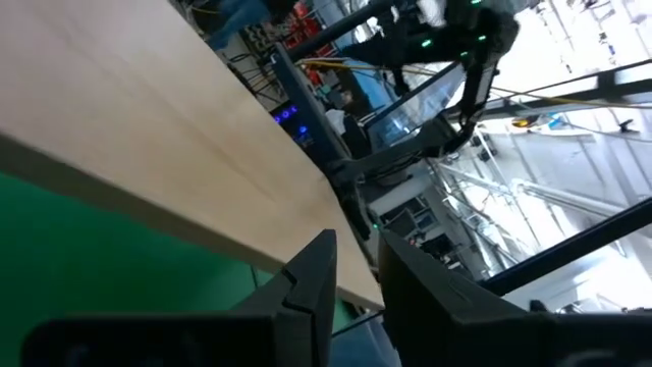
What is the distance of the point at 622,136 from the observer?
2.37m

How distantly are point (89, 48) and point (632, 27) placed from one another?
2843 mm

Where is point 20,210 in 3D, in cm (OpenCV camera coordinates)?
(-20.0, 1.6, 21.2)

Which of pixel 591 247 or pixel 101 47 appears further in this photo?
pixel 591 247

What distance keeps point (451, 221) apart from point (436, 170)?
2.053 ft

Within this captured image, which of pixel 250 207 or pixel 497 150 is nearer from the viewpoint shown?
pixel 250 207

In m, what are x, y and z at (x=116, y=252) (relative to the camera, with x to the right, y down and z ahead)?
(-0.169, 0.052, 0.260)

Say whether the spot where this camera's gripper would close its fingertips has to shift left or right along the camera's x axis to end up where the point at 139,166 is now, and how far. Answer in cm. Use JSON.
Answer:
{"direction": "left", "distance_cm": 7.1}

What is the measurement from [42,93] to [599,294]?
377.6 cm

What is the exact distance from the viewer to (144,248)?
0.29 m

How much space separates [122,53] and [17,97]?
6.4cm

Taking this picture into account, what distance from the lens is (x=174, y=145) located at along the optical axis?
0.13m

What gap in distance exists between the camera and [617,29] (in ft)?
6.77

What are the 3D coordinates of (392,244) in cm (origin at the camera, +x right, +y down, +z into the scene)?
(1.8, 1.6, 9.2)

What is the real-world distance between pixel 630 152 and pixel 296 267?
10.494 feet

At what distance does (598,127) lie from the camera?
8.351 feet

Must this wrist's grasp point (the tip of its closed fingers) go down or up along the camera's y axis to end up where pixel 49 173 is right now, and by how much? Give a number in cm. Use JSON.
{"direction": "up", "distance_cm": 2.2}

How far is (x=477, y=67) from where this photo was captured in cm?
57.9

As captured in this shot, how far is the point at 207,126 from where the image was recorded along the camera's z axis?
0.17m

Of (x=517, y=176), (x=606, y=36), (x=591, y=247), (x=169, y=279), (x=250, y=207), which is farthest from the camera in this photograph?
(x=517, y=176)

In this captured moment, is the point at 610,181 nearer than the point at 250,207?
No

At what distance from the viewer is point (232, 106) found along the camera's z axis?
233 mm

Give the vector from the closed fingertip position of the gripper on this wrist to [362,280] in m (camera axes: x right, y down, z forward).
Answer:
(0.022, 0.072, 0.210)

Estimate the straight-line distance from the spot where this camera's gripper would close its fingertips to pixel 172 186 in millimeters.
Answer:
69

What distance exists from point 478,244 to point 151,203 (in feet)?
13.38

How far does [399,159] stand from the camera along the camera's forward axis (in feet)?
2.35

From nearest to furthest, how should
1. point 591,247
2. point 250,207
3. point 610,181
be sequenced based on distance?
1. point 250,207
2. point 591,247
3. point 610,181
